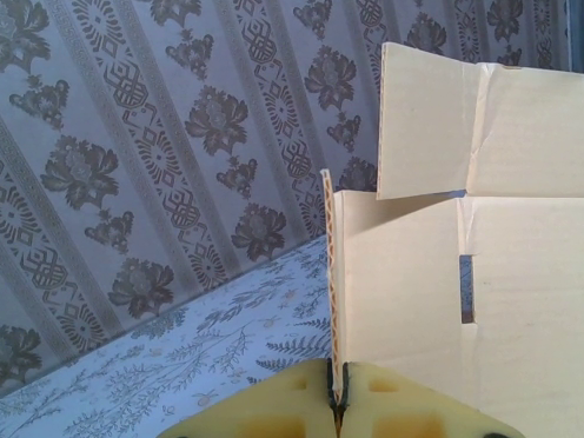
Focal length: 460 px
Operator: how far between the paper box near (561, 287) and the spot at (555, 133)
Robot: around 4.8 centimeters
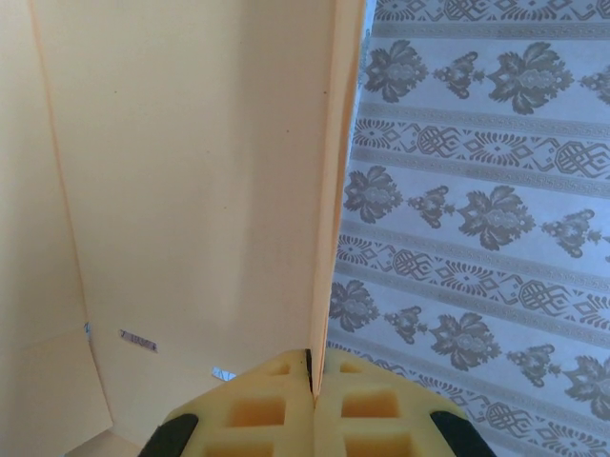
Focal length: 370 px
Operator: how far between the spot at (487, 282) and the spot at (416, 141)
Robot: around 17.3 centimeters
